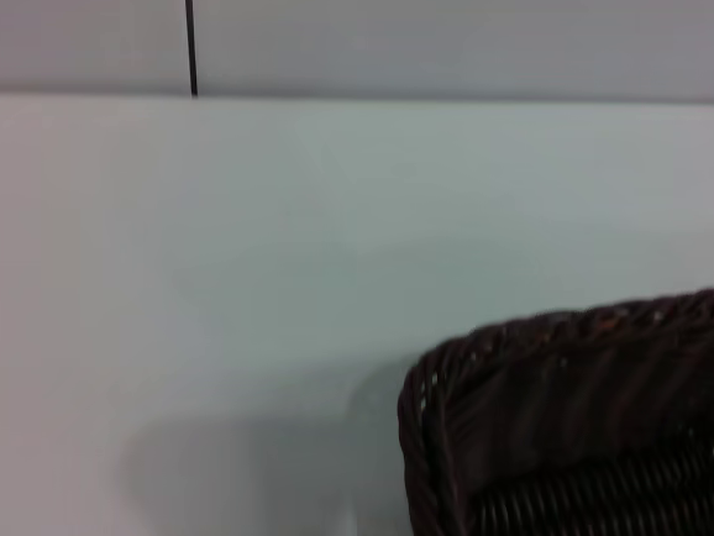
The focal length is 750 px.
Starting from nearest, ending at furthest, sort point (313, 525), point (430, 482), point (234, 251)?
point (430, 482), point (313, 525), point (234, 251)

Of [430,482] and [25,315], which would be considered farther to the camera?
[25,315]

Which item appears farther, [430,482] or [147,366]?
[147,366]

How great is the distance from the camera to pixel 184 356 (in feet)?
1.28

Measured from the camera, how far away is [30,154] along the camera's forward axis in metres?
0.46

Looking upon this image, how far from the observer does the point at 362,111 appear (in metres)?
0.52

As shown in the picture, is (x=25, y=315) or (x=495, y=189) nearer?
(x=25, y=315)

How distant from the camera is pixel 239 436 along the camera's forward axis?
1.207 ft

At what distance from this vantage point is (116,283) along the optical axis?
16.19 inches

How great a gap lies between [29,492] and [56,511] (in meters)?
0.02

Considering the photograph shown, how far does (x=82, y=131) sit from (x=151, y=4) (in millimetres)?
90

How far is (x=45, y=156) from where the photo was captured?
460 millimetres

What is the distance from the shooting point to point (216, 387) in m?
0.38

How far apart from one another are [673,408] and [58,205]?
1.149ft

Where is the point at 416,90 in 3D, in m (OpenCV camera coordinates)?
(0.042, -0.124, 0.529)

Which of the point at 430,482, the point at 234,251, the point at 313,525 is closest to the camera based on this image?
the point at 430,482

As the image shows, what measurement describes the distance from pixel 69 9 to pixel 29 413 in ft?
0.80

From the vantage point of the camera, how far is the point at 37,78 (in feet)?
1.61

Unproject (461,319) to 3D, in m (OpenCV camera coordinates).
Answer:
(0.059, 0.029, 0.423)

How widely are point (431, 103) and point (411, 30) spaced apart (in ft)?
0.19

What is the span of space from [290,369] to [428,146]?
0.630 feet

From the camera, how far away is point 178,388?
379 millimetres

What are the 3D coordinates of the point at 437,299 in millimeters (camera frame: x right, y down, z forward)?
(46, 18, 429)
